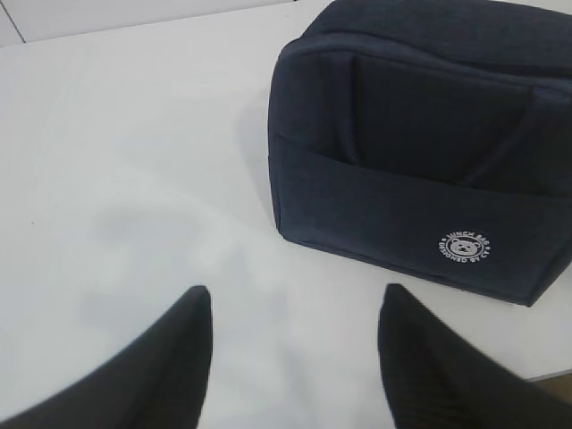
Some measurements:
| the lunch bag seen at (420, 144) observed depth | 10.8in |
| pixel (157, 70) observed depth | 22.8in |
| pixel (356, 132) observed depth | 11.3in |
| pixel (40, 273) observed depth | 16.0in |
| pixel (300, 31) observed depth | 23.9in |
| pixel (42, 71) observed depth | 23.4in |
